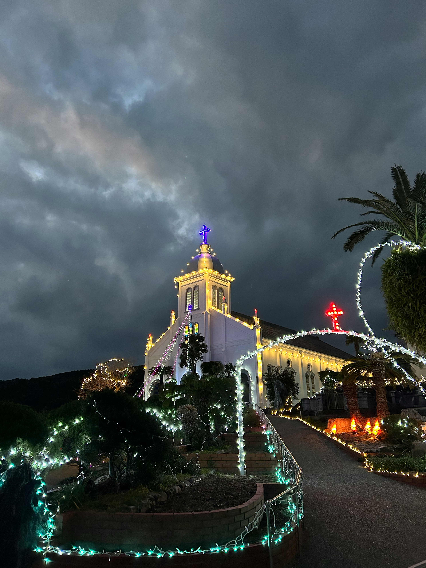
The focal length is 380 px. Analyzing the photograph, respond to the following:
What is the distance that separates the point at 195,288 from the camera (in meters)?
44.6

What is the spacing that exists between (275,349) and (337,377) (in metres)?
18.0

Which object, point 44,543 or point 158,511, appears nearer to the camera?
point 44,543

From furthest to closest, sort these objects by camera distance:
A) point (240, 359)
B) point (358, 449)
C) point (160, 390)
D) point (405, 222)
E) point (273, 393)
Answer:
1. point (273, 393)
2. point (160, 390)
3. point (358, 449)
4. point (240, 359)
5. point (405, 222)

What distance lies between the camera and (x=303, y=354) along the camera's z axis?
4444 cm

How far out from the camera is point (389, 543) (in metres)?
6.52

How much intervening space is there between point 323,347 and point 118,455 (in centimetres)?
5048

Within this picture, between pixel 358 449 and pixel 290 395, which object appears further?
pixel 290 395

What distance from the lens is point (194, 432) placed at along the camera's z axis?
50.9 feet

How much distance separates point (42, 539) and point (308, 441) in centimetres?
1560

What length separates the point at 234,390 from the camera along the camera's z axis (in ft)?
61.4

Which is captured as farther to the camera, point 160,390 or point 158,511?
point 160,390

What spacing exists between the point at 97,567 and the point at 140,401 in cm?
352

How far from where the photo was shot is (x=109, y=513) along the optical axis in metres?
5.94

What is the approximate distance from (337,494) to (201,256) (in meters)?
36.3

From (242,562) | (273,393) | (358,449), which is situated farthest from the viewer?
(273,393)

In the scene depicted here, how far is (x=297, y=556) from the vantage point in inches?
242

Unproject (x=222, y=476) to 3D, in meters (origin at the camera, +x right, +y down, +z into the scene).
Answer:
(0.26, 5.34, 10.66)

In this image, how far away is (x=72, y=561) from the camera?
5.44 meters

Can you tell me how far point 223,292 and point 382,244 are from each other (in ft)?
110

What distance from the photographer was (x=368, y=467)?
13672 millimetres

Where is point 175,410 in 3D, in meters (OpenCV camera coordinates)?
(-1.53, 5.20, 15.78)

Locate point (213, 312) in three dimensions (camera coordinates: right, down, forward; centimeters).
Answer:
(1, 315, 4247)
